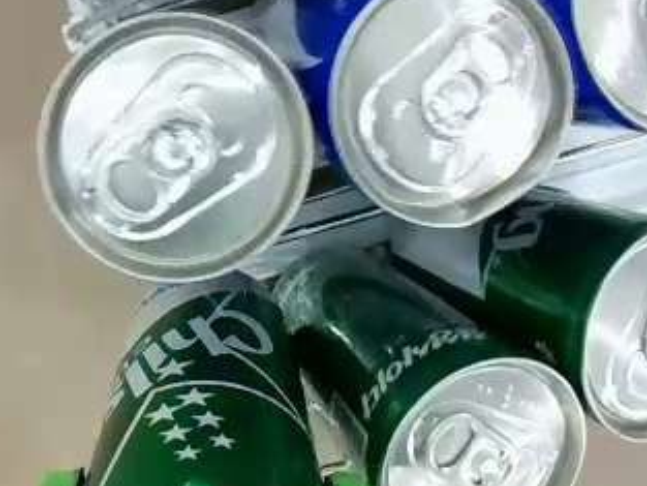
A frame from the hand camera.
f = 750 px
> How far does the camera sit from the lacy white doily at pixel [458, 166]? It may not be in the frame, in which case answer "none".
none
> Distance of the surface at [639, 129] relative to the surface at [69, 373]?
~230 mm
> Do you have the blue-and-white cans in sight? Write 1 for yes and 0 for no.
1
